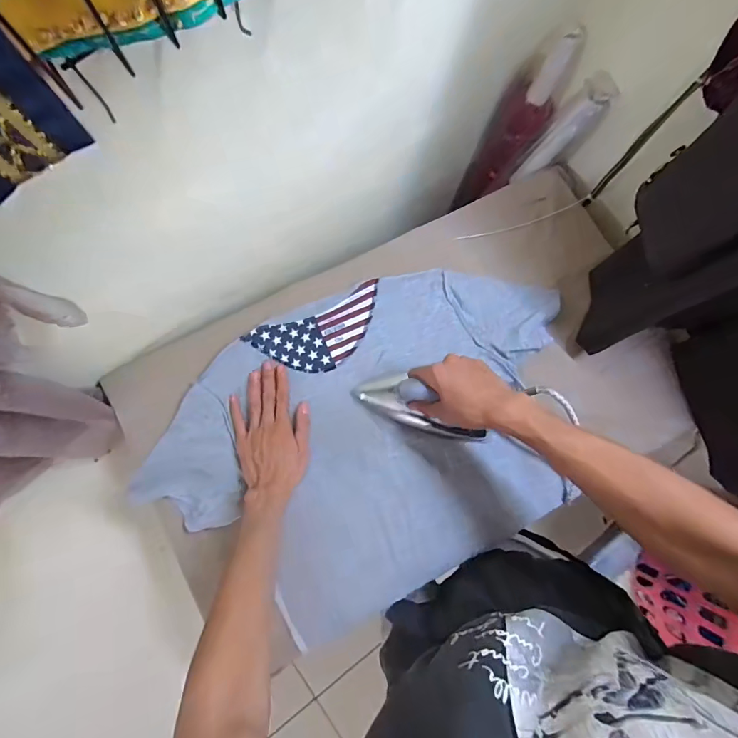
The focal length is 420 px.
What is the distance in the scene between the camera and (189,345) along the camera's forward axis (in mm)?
688

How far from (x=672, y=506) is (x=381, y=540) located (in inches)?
13.92

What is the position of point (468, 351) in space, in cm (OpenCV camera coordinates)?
(15.2, -2.7, 63.7)

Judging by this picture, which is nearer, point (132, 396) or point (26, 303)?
point (26, 303)

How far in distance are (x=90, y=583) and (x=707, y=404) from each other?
1180 millimetres

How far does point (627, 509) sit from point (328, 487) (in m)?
0.358

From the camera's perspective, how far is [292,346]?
63.3 cm

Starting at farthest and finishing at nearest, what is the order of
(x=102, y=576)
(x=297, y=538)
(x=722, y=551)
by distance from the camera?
(x=102, y=576) → (x=297, y=538) → (x=722, y=551)

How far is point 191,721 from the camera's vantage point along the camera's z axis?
325mm

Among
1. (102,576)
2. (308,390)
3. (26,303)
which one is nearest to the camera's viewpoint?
(26,303)

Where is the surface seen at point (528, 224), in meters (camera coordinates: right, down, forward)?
(0.270, -0.244, 0.704)

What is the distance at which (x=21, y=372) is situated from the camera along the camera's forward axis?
1.395 feet

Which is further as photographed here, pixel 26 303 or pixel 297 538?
pixel 297 538

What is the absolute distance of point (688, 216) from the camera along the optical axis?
45.7cm

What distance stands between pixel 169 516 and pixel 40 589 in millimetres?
438

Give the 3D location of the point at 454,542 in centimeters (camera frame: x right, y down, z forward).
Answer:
(12.0, 24.4, 58.5)

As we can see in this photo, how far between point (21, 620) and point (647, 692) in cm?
97.6

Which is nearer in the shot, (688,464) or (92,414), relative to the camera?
(92,414)

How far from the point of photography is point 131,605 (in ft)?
2.919

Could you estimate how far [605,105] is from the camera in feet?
1.942

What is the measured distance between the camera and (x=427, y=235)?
725 mm

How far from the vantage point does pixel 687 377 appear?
676 millimetres

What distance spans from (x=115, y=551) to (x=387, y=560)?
2.110ft
